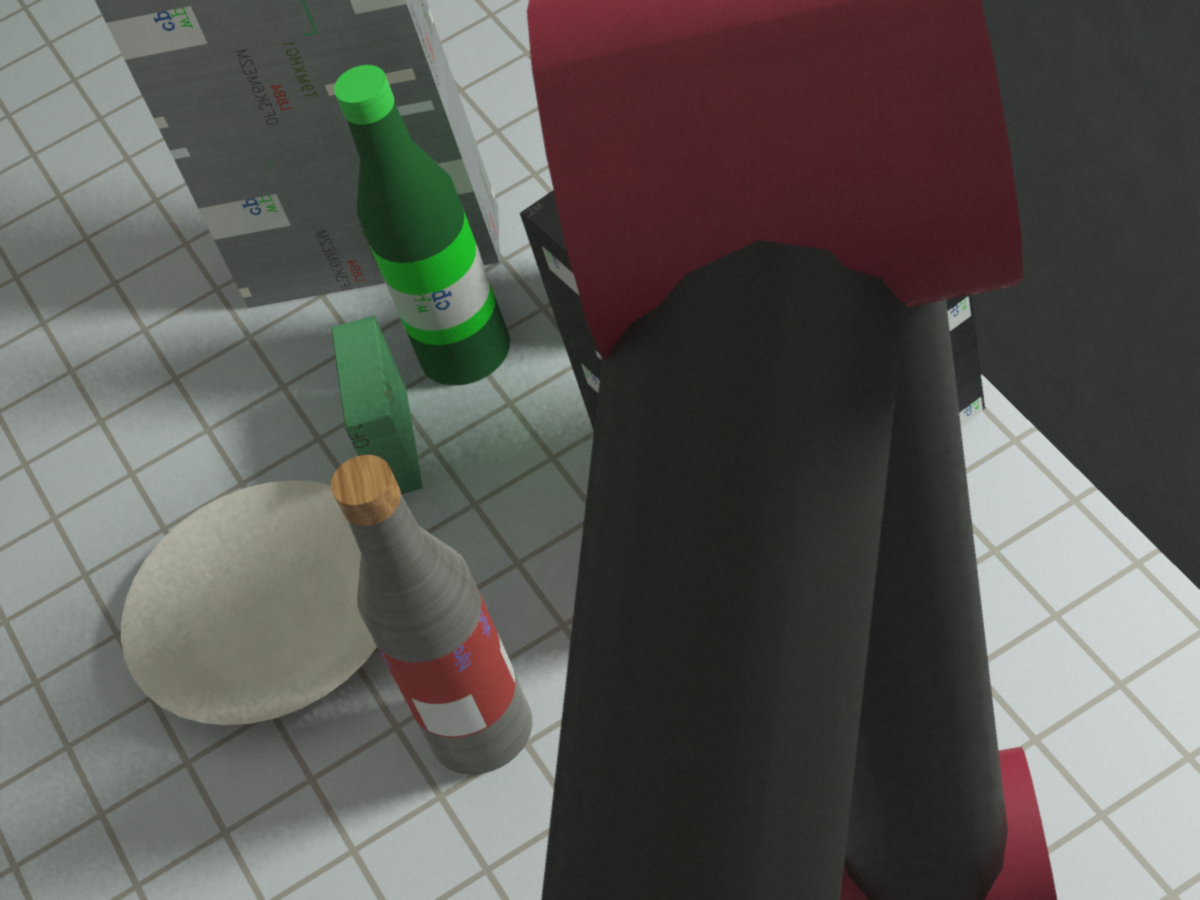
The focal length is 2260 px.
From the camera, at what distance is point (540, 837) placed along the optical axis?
1209 millimetres

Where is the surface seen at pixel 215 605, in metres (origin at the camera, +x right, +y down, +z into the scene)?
(-0.230, 0.093, 1.348)

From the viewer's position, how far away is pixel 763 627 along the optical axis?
1.657 ft

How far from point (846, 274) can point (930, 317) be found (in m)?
0.075

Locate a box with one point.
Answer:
(375,400)

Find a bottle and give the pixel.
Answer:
(431,627)

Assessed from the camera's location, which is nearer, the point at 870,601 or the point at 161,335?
the point at 870,601

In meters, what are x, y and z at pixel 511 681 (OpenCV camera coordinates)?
(-0.048, 0.125, 1.216)

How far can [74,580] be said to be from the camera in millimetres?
1389

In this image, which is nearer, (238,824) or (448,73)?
(238,824)

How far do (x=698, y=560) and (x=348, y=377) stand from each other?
0.859m

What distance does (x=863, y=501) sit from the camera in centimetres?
51.9

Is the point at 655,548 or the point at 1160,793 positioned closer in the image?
the point at 655,548

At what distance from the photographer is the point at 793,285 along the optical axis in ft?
1.661

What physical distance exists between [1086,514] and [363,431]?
41.9cm

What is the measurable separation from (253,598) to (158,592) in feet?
0.190

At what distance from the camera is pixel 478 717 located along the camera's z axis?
1201 mm

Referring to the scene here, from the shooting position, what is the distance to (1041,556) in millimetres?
1252

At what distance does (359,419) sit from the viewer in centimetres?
132.2
